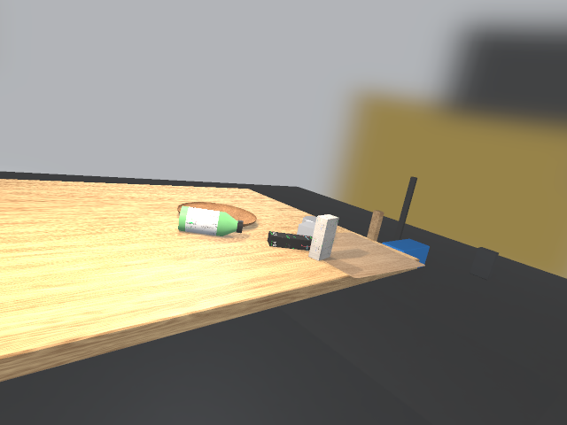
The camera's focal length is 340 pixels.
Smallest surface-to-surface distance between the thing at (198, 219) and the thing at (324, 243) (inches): 6.5
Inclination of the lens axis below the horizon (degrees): 13
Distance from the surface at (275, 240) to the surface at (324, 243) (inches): 4.6
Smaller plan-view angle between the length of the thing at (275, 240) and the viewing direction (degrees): 76
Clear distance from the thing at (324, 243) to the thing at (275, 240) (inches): 0.3
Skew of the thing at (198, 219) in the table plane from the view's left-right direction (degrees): 7
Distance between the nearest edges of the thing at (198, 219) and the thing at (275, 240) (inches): 2.6
